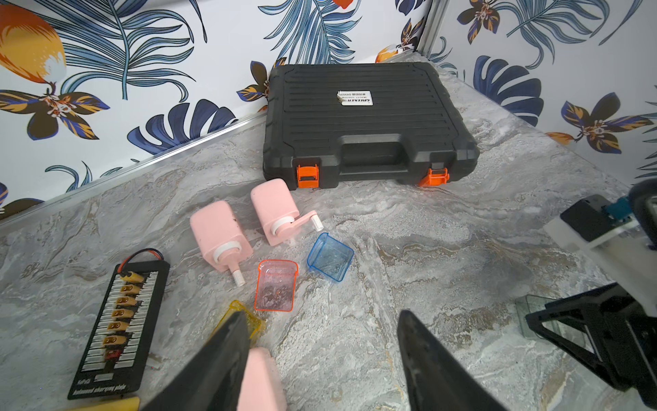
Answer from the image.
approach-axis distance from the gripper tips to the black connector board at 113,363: 3.8 inches
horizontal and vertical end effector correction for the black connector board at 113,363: 9.8 inches to the left, then 7.9 inches down
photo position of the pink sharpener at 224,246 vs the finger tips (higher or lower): Higher
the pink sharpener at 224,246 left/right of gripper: Left
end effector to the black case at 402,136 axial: 12.9 inches
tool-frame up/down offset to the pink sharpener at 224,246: 3.8 inches down
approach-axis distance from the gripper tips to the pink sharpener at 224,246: 6.6 inches
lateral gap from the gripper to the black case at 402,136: 5.3 inches to the right
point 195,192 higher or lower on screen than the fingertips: Higher
